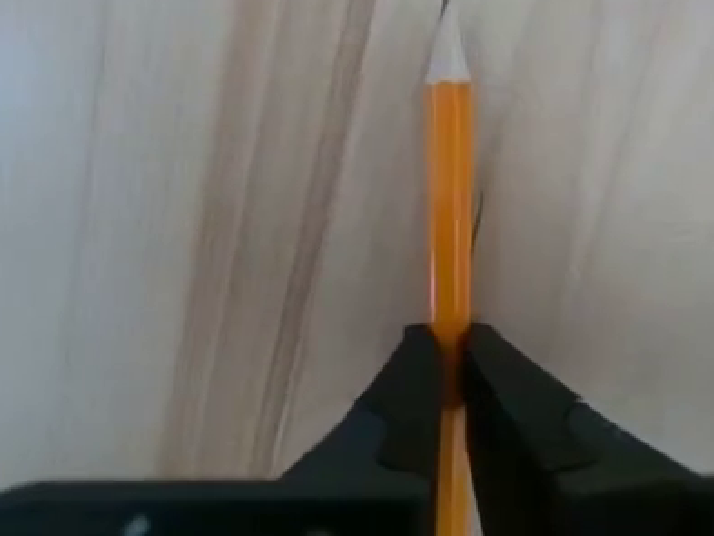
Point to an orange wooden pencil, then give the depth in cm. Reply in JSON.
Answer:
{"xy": [451, 204], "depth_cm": 9.6}

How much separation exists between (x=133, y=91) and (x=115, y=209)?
0.071ft

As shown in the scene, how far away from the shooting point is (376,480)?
0.06 meters

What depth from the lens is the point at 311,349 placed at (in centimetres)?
11.0

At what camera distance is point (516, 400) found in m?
0.07

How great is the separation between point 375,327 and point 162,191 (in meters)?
0.05

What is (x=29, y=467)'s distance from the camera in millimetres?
126

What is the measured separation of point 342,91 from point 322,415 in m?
0.06

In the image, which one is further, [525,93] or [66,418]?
[66,418]

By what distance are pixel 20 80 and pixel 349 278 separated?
69 millimetres

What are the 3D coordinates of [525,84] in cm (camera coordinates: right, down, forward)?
(2.8, -3.0, 9.4)

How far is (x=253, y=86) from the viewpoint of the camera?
0.10 m

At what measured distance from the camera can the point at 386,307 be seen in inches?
4.17

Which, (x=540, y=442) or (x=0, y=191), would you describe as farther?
(x=0, y=191)

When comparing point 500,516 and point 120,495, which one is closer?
point 120,495

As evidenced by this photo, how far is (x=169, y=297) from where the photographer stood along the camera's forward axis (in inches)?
4.43

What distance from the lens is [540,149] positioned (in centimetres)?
9.6

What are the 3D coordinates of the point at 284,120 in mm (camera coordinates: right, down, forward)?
(-12, -25, 102)
